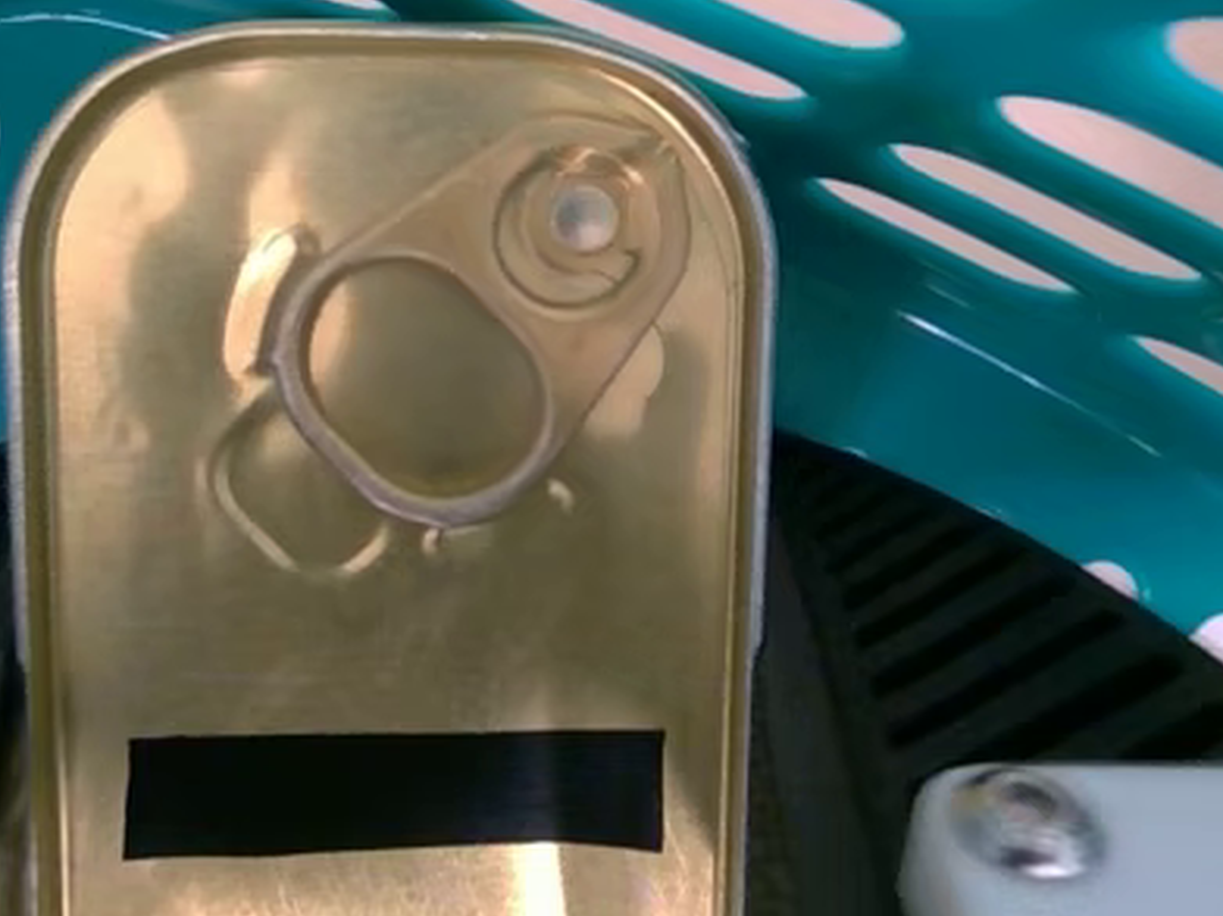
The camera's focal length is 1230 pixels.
Question: What would the black strip measure tip to tip in mm? Answer in a sentence.
Answer: I'd say 41mm.

Question: Could you estimate how far the black strip is from the camera in mm? Tell me briefly.
Answer: 93mm or so.

Question: Looking at this photo, what's the depth of the gold tin in mm? Answer in a sentence.
Answer: The gold tin sits about 91mm away.

